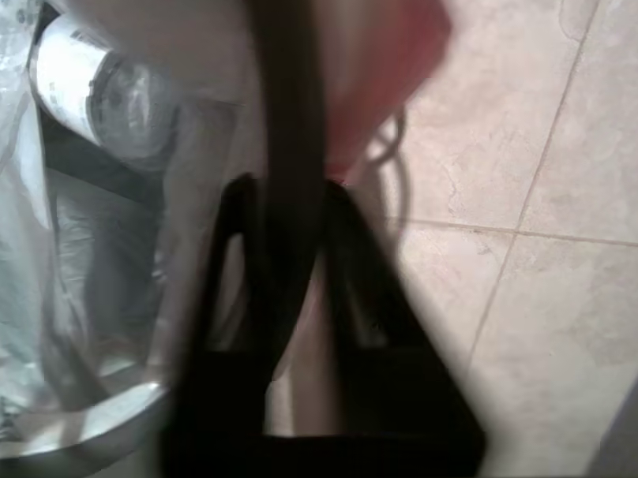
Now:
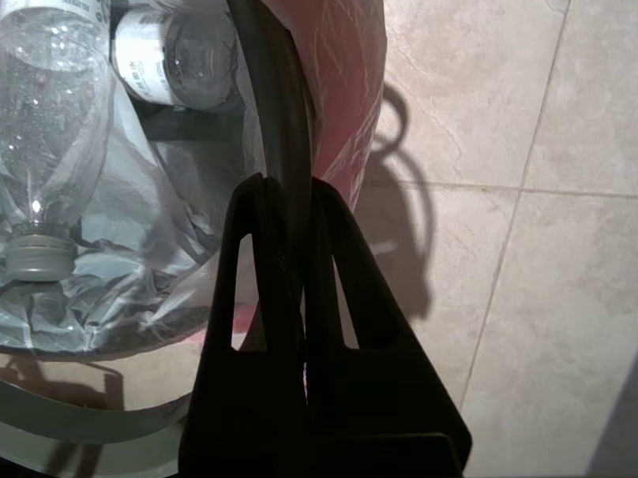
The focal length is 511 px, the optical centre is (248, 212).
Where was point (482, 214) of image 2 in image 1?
[472, 256]
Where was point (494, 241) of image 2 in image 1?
[483, 285]
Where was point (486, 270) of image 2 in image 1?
[472, 315]
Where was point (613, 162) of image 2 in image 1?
[616, 208]
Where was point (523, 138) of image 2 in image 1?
[523, 177]
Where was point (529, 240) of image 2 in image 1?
[520, 285]
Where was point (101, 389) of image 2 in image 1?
hidden
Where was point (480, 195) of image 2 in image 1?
[472, 236]
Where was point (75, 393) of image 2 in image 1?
hidden
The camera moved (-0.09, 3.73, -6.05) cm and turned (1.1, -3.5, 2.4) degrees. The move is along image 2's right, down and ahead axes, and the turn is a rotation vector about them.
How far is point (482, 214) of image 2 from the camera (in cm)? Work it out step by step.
In image 1: (472, 256)
Lens distortion: small
Corrected for the turn = (472, 256) rotated by (-1.1, 3.5, -2.4) degrees = (513, 257)
Parallax in y = 257 - 214 = 43 px
Pixels from centre = 257 - 212 = 45 px
Depth = (focal length * move down - pixels from centre * move ahead) / parallax = (511 * 3.73 - 45 * (-6.05)) / 43 = (1906.03 - (-272.25)) / 43 = 2178.28 / 43 = 50.7 cm
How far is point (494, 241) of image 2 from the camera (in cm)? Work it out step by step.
In image 1: (483, 285)
Lens distortion: small
Corrected for the turn = (483, 285) rotated by (-1.1, 3.5, -2.4) degrees = (526, 287)
Parallax in y = 287 - 241 = 46 px
Pixels from centre = 287 - 212 = 75 px
Depth = (focal length * move down - pixels from centre * move ahead) / parallax = (511 * 3.73 - 75 * (-6.05)) / 46 = (1906.03 - (-453.75)) / 46 = 2359.78 / 46 = 51.3 cm
